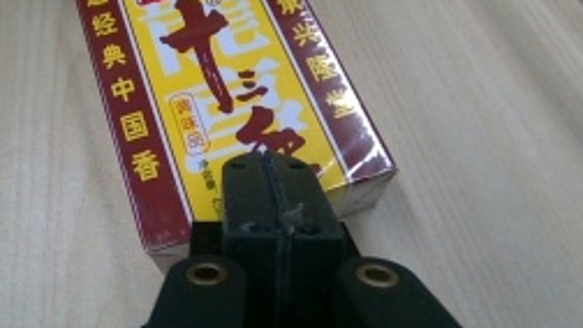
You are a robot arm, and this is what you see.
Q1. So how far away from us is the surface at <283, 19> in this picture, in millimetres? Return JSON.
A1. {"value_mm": 126}

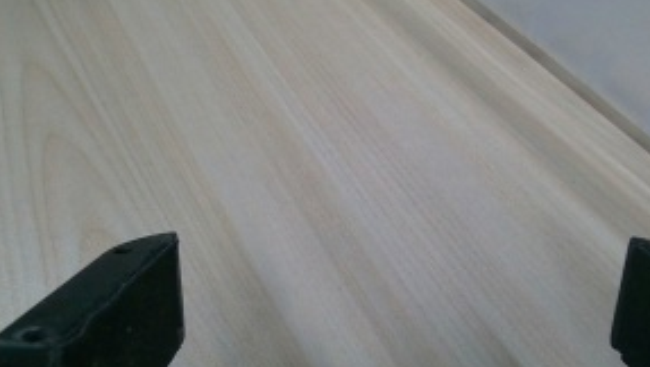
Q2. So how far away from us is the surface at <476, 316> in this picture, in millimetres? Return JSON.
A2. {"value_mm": 125}

